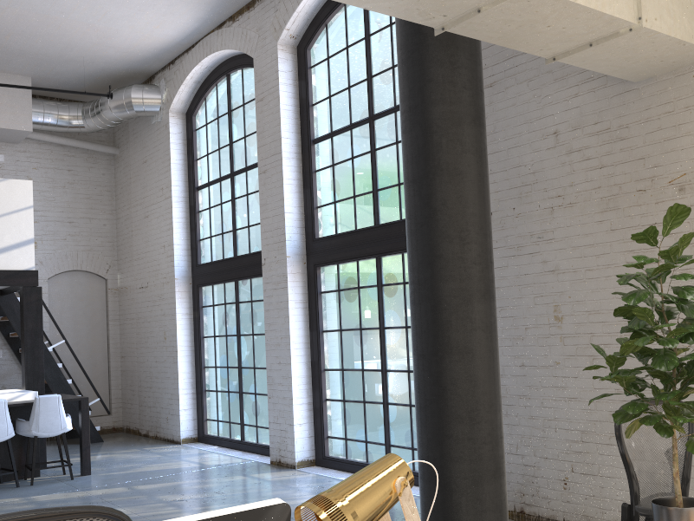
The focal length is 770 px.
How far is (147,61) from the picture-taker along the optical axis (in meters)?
11.1

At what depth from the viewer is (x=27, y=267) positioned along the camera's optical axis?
371 inches

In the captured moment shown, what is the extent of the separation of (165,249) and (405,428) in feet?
17.5

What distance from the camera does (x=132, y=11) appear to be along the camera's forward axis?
943 centimetres

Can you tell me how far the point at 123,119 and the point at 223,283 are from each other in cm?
316

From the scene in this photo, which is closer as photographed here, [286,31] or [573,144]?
[573,144]

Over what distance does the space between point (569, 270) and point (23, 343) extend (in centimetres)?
677

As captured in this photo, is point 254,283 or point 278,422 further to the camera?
point 254,283

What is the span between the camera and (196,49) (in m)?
10.4

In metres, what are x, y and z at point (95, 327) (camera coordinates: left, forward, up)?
(4.09, 12.61, -1.09)

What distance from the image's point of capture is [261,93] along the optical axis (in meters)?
9.02

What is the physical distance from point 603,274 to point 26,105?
929 centimetres

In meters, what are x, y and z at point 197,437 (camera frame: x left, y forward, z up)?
(2.12, 10.90, -2.51)

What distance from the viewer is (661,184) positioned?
15.9ft

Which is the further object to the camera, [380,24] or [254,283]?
[254,283]

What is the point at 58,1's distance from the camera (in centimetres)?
907

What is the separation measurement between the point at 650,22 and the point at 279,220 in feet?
17.1

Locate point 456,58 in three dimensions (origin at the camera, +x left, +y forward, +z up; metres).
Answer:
(-0.65, 4.59, 1.20)

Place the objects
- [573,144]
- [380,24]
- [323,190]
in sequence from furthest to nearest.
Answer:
1. [323,190]
2. [380,24]
3. [573,144]

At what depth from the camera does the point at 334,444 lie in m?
8.28

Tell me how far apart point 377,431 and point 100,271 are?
678 cm

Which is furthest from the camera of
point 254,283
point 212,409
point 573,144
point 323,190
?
point 212,409

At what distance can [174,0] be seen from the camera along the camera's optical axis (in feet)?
30.1
